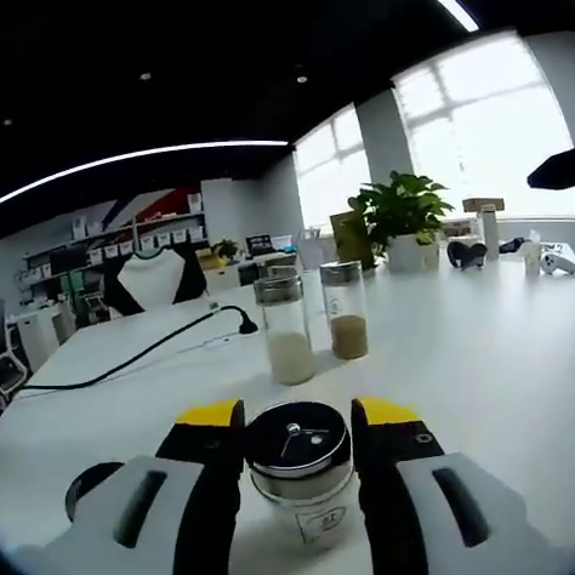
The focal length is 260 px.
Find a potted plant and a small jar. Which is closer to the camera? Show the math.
Potted plant: pixel (402, 211), depth ≈ 80.1 cm
Small jar: pixel (342, 278), depth ≈ 30.4 cm
Depths: 30.4 < 80.1
Closer to the camera: small jar
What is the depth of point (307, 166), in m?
3.918
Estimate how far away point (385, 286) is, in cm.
68.9
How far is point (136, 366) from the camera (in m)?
0.366
